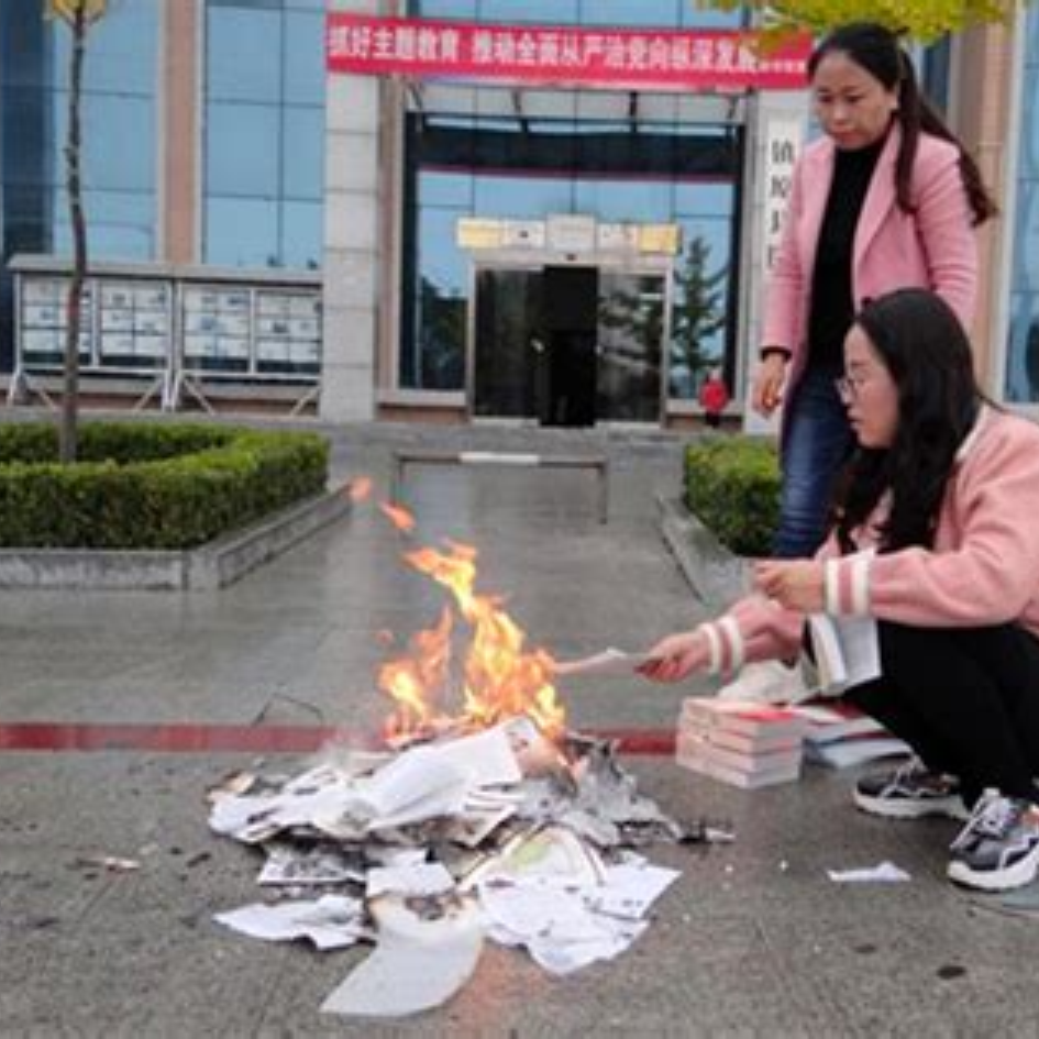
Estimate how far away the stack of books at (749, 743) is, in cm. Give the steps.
Edge pixels: (675, 736), (803, 753)
Actual size ≈ 38.2 cm
Size in the image = √((803 - 675)² + (753 - 736)²) = 129 px
Focal length ≈ 1350 px
Depth = focal length × actual size / size in the image = 1350 × 38.2 / 129 = 399.8 cm
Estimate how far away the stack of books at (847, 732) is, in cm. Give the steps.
Edge pixels: (803, 750), (909, 750)
Actual size ≈ 33.0 cm
Size in the image = 909 - 803 = 106 px
Depth = focal length × actual size / size in the image = 1350 × 33.0 / 106 = 420.3 cm
